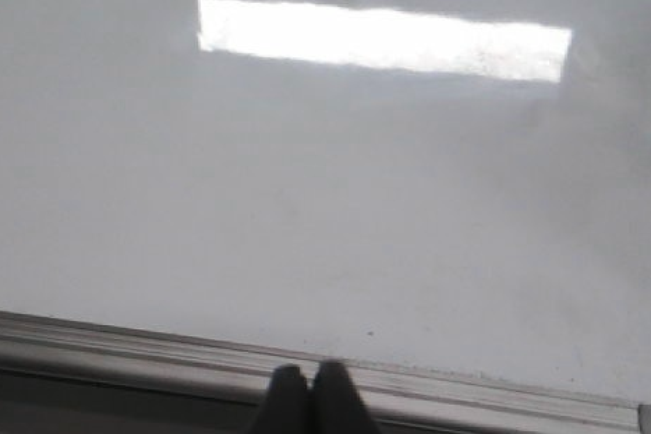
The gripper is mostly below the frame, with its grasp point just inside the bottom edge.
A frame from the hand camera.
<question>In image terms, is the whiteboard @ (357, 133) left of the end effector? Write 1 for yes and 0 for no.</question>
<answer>0</answer>
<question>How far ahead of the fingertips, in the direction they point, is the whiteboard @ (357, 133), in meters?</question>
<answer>0.188</answer>
